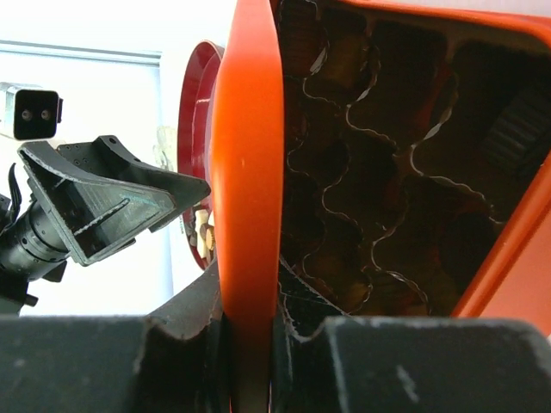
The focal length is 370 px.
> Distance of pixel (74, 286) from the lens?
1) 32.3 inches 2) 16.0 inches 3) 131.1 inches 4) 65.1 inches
1)
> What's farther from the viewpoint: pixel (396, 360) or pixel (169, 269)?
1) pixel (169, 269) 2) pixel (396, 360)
1)
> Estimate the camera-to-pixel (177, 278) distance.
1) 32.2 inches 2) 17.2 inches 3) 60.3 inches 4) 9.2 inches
1)
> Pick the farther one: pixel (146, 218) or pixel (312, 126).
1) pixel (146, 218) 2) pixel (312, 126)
1)
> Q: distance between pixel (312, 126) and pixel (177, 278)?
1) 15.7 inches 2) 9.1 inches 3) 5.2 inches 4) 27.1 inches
4)
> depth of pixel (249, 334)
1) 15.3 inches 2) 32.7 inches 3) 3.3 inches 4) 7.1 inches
3)
